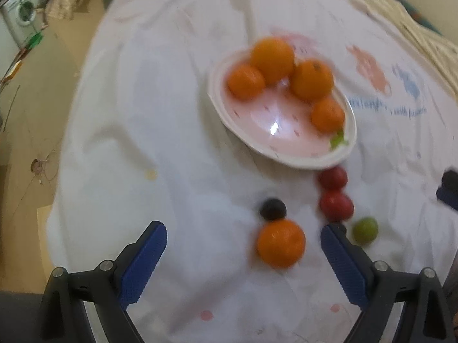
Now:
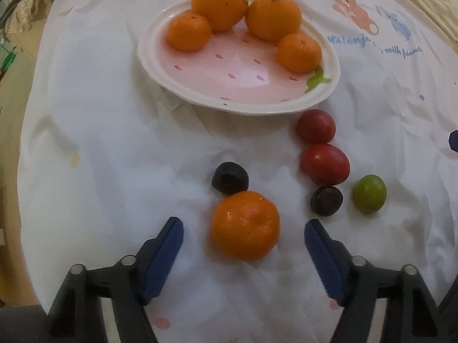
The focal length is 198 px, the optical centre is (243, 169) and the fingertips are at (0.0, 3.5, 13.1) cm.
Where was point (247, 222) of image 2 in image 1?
[287, 240]
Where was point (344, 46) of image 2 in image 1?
[361, 110]
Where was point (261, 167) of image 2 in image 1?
[292, 203]
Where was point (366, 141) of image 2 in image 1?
[368, 191]
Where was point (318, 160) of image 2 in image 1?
[332, 202]
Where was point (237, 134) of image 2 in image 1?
[279, 177]
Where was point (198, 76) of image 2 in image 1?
[251, 124]
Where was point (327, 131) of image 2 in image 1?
[341, 182]
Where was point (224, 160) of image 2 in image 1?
[269, 195]
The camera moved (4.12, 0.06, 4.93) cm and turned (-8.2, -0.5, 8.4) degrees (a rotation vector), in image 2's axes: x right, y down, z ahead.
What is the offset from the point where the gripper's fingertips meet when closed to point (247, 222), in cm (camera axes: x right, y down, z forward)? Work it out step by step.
Same point in image 1: (287, 240)
Lens distortion: too large to triangulate
Depth by eye ≈ 10.6 cm
Right of the camera = (x − centre x) × depth ÷ focal length = (247 − 243) × 10.6 ÷ 198 = 0.2 cm
Down from the camera = (y − centre y) × depth ÷ focal length = (222 − 169) × 10.6 ÷ 198 = 2.8 cm
From the fingertips = (right, down, depth) − fingertips = (0.2, 2.8, 10.6) − (0.0, 3.5, 13.1) = (0.2, -0.7, -2.5) cm
Would the fingertips close on that exact spot? maybe
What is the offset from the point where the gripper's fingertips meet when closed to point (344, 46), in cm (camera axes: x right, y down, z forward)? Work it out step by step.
Same point in image 1: (361, 110)
Lens distortion: too large to triangulate
Depth by eye ≈ 19.5 cm
Right of the camera ≈ 13.2 cm
Down from the camera ≈ -15.9 cm
From the fingertips = (right, down, depth) − fingertips = (13.2, -15.9, 19.5) − (0.0, 3.5, 13.1) = (13.2, -19.4, 6.4) cm
Would the fingertips close on that exact spot? no
